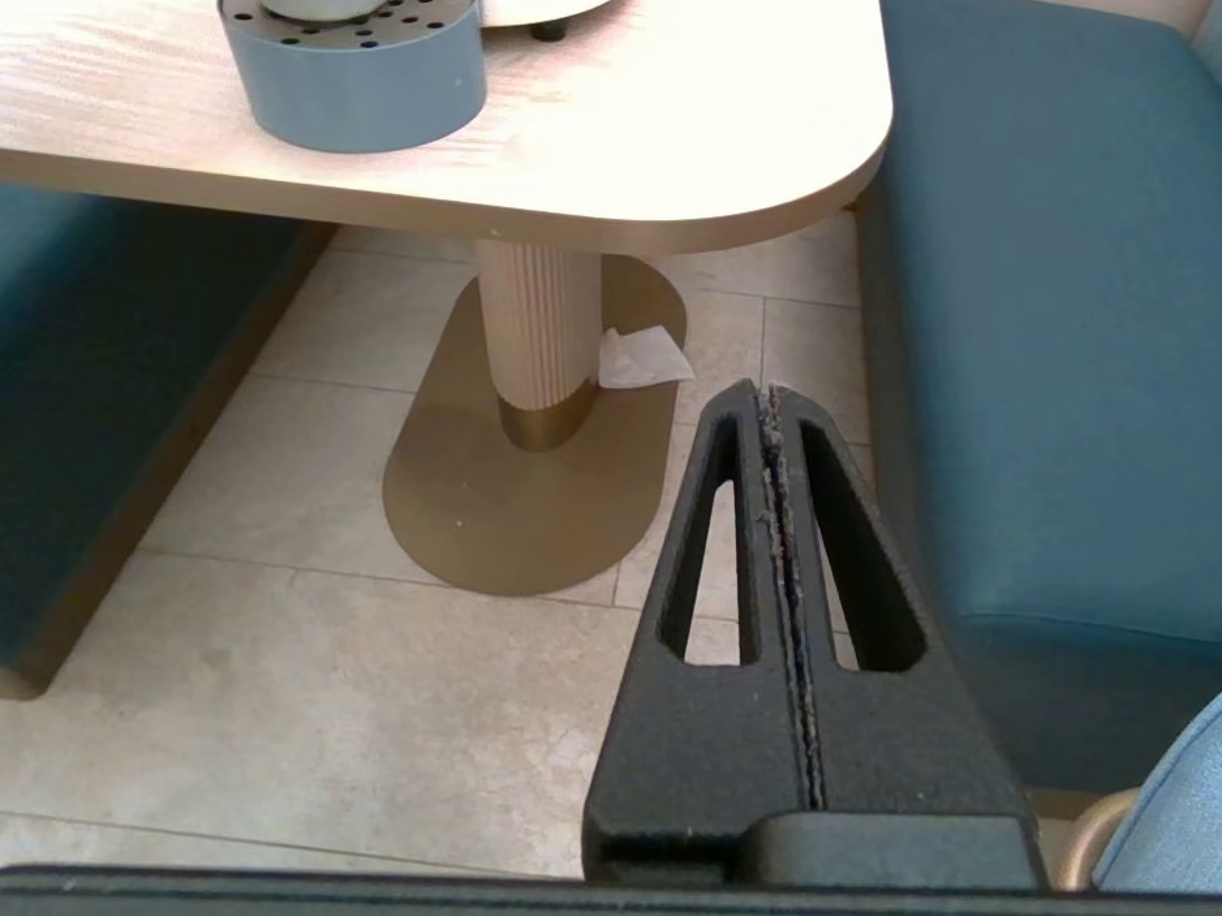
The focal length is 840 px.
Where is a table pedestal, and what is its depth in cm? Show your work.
Location: (521, 487)
Opposite edges: (413, 402), (668, 443)
Apparent size = √((668 - 413)² + (443 - 402)²) = 258 px
Real size ≈ 38.2 cm
Depth = focal length · real size / apparent size = 840 · 38.2 / 258 = 124.4 cm
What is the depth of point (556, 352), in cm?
106.7
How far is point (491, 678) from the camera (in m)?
0.98
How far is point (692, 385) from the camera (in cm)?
128.8
